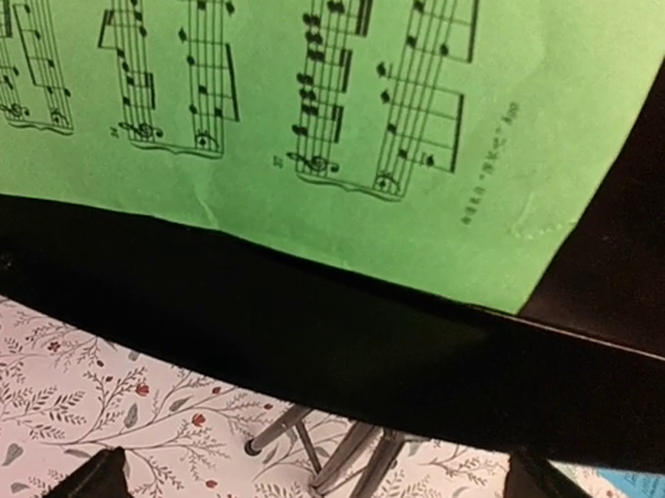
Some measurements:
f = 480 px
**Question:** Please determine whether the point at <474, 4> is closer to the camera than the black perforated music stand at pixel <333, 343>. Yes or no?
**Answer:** Yes.

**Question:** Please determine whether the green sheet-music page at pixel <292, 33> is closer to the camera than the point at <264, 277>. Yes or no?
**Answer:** Yes.

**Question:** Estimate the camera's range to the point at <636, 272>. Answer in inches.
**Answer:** Maybe 3.5in.

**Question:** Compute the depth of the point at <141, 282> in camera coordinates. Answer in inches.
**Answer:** Approximately 4.3in.

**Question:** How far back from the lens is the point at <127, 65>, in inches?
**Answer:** About 3.4in from the camera.

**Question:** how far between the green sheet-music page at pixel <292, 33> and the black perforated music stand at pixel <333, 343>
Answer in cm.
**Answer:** Best guess: 6.7cm.

